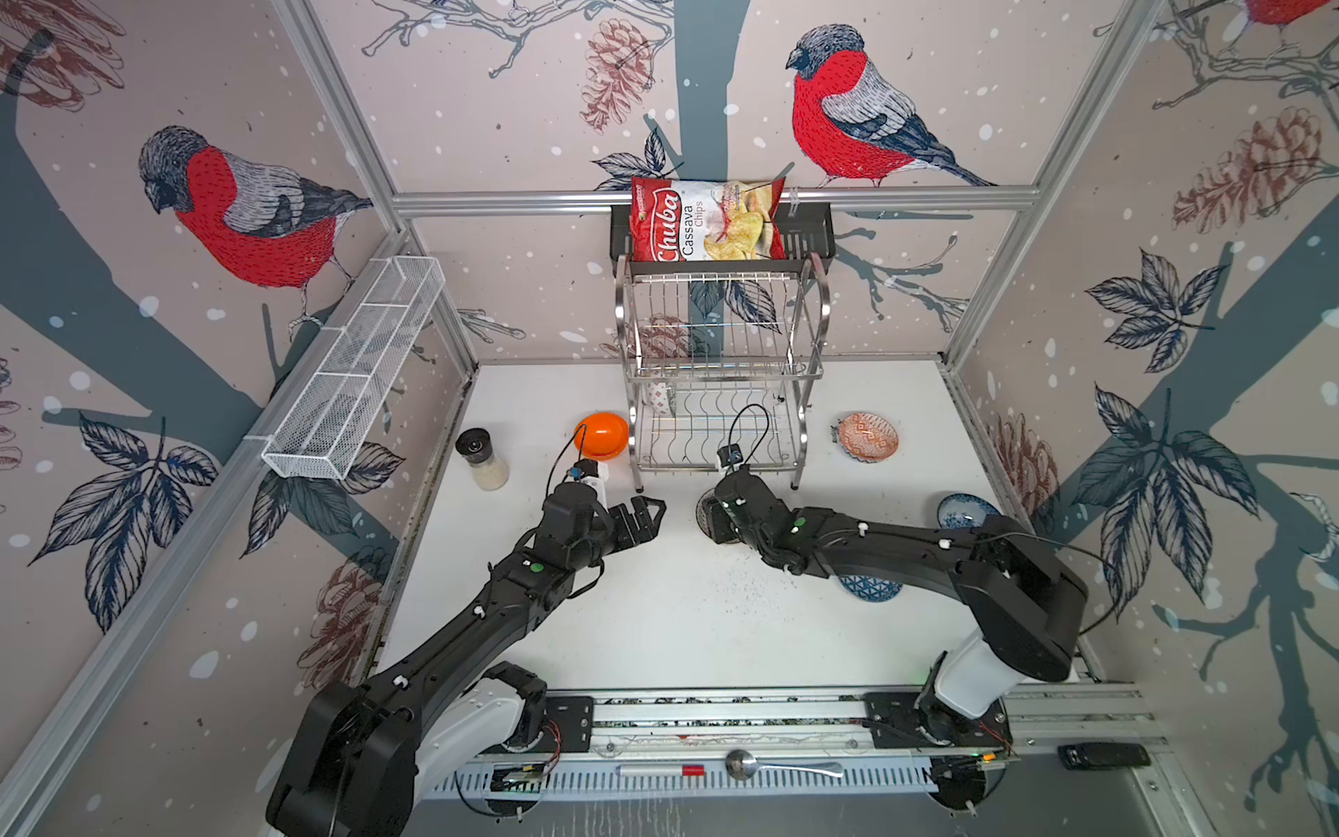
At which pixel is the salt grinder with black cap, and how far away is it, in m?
(475, 448), 0.942 m
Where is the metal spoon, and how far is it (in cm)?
(740, 765), 68.9 cm
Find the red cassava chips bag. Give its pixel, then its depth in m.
(673, 219), 0.904 m
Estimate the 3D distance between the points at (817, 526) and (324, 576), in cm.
76.6
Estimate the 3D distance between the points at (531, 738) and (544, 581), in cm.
24.5
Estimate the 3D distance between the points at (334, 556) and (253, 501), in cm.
19.6
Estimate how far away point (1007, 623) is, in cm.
44.7
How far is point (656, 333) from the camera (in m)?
1.24
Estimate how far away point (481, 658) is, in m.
0.52
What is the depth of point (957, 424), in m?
1.13
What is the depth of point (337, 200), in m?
0.85
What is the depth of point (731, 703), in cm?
77.6
